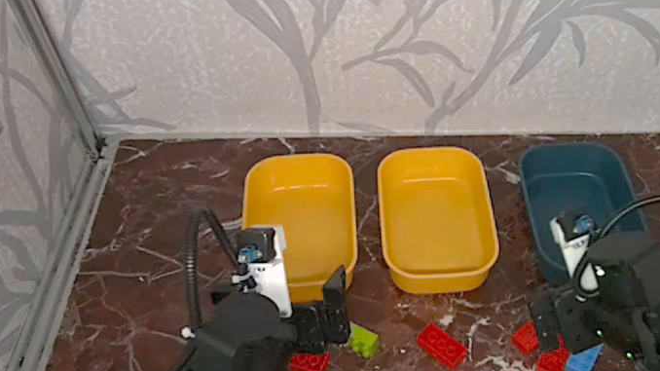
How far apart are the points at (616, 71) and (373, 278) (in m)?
0.529
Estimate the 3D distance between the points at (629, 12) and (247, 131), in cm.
66.3
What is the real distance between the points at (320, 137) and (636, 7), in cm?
55.7
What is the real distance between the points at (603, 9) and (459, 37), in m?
0.220
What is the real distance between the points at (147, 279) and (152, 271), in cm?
1.6
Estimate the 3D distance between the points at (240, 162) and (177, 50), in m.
0.206
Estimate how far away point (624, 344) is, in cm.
66.2
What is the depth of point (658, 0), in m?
1.069
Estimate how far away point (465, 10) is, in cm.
108.7
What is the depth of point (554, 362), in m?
0.947
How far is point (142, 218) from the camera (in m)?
1.127
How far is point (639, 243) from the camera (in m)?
0.635
